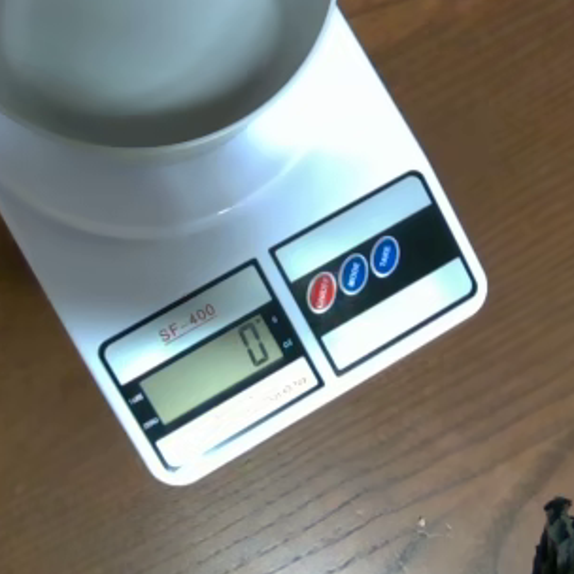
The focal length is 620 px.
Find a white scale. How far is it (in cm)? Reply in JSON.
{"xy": [253, 267], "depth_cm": 23.0}
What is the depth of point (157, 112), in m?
0.212
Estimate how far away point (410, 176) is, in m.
0.238
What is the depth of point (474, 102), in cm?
26.5
